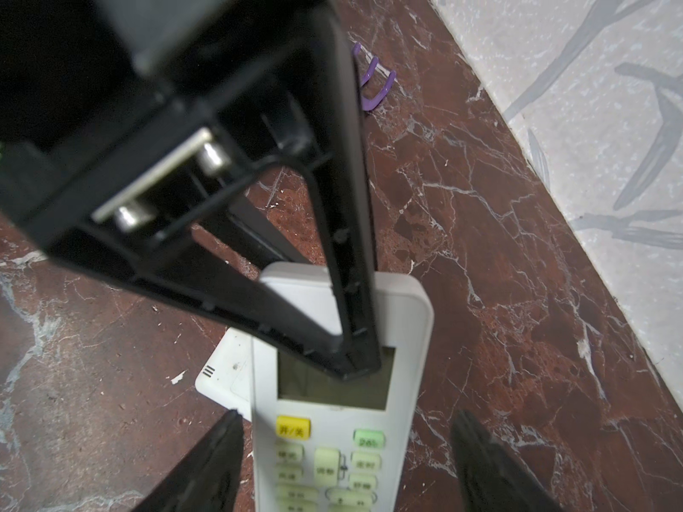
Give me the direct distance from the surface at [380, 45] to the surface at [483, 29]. 8.1 inches.
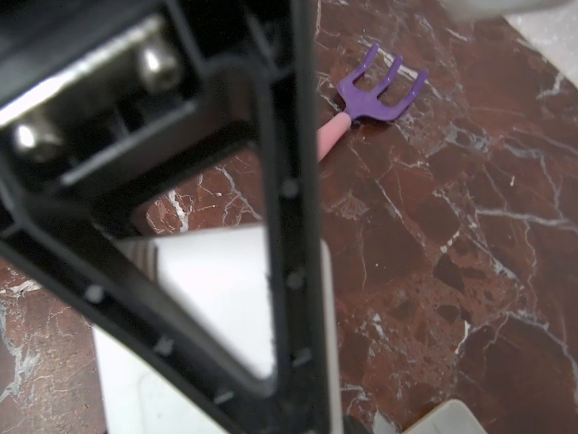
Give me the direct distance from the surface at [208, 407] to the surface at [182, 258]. 1.1 inches.
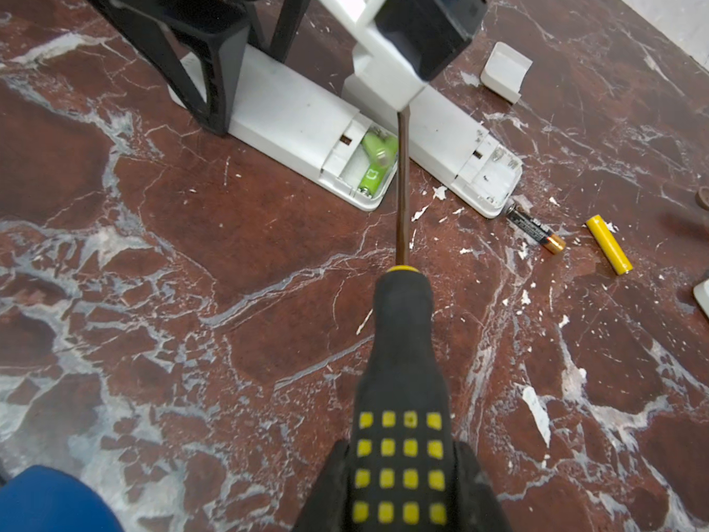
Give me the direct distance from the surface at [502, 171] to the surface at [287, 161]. 5.6 inches.
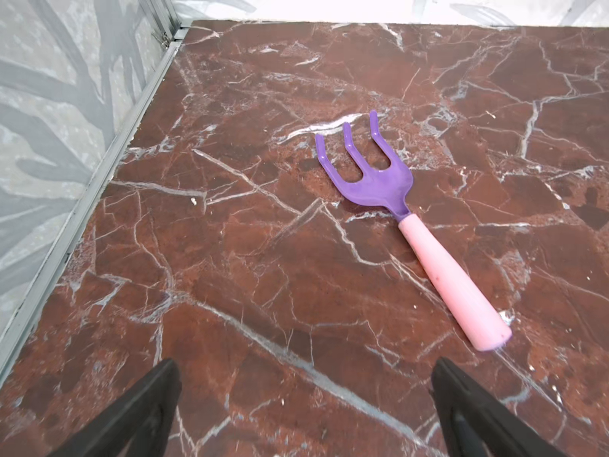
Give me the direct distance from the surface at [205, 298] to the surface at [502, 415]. 7.8 inches.
